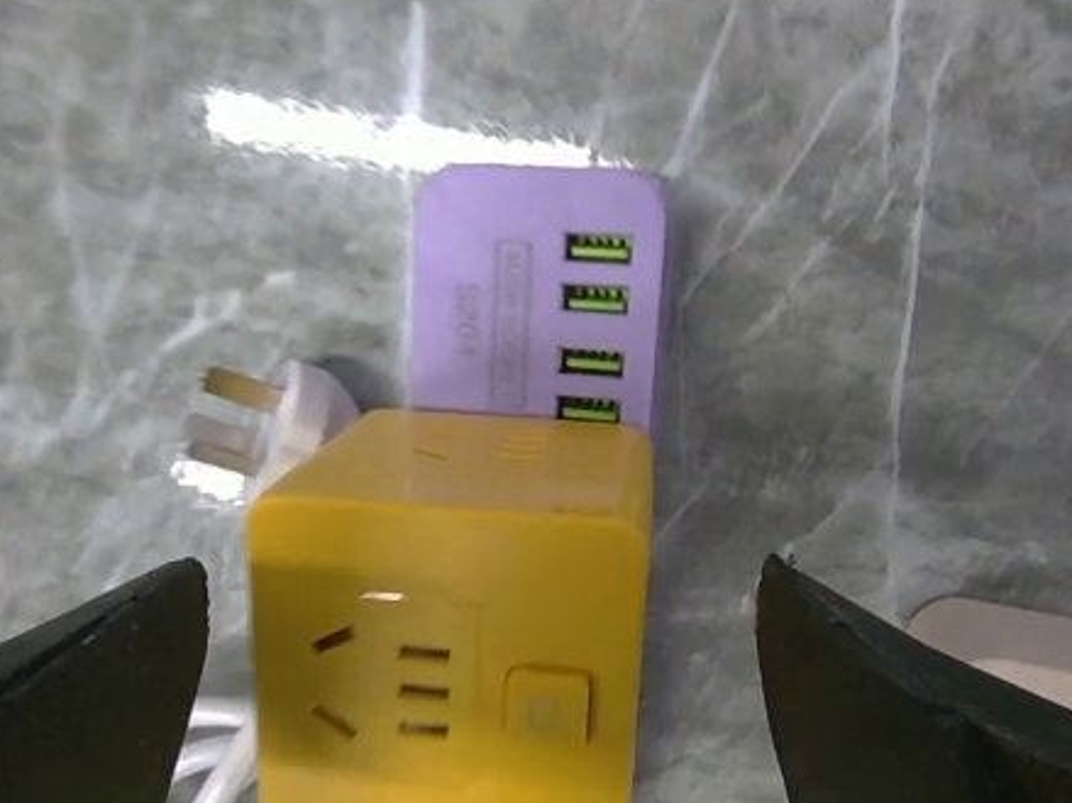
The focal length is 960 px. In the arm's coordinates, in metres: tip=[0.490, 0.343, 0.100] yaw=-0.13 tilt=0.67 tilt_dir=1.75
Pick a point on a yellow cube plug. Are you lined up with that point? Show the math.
Yellow cube plug: at (450, 565)
Going straight down, the gripper lands at: (476, 587)
Gap right in the picture: about 0.000 m
Gap up in the picture: about 0.008 m
Picture right, in the arm's axes = (cos(yaw), sin(yaw)) = (cos(-0.13), sin(-0.13)) = (0.992, -0.130)
Picture up, in the arm's axes = (-sin(yaw), cos(yaw)) = (0.130, 0.992)
Move = gap right * picture right + gap up * picture up = 0.000 * (0.992, -0.130) + 0.008 * (0.130, 0.992) = (0.001, 0.008) m
Goal = tip + move = (0.490, 0.343) + (0.001, 0.008) = (0.491, 0.351) m
Length of the move = sqrt(0.001^2 + 0.008^2) = 0.008 m
Lined up (within 0.02 m)? 0.008 < 0.02, so yes
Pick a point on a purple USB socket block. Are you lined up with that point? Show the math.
Purple USB socket block: at (536, 259)
Going straight down, the gripper lands at: (476, 587)
Gap right in the picture: about -0.002 m
Gap up in the picture: about 0.049 m
Picture right, in the arm's axes = (cos(yaw), sin(yaw)) = (cos(-0.13), sin(-0.13)) = (0.992, -0.130)
Picture up, in the arm's axes = (-sin(yaw), cos(yaw)) = (0.130, 0.992)
Move = gap right * picture right + gap up * picture up = -0.002 * (0.992, -0.130) + 0.049 * (0.130, 0.992) = (0.004, 0.049) m
Goal = tip + move = (0.490, 0.343) + (0.004, 0.049) = (0.494, 0.392) m
Length of the move = sqrt(0.004^2 + 0.049^2) = 0.049 m
Lined up (within 0.02 m)? 0.049 >= 0.02, so no
